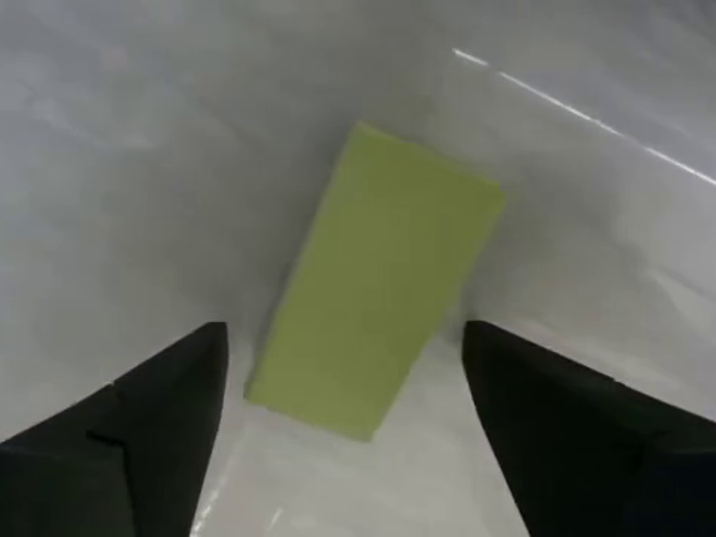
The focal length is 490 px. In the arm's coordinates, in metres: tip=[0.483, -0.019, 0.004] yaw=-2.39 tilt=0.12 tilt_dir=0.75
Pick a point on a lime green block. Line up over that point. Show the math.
Lime green block: at (375, 281)
Going straight down, the gripper lands at: (359, 351)
Gap right in the picture ≈ 0.003 m
Gap up in the picture ≈ 0.018 m
Picture right, in the arm's axes = (cos(yaw), sin(yaw)) = (cos(-2.39), sin(-2.39)) = (-0.731, -0.683)
Picture up, in the arm's axes = (-sin(yaw), cos(yaw)) = (0.683, -0.731)
Move = gap right × picture right + gap up × picture up = 0.003 × (-0.731, -0.683) + 0.018 × (0.683, -0.731) = (0.010, -0.015) m
Goal = tip + move = (0.483, -0.019) + (0.010, -0.015) = (0.493, -0.034) m
Length of the move = √(0.010² + (-0.015)²) = 0.018 m
Lined up before the move (within 0.02 m)? 0.018 < 0.02, so yes
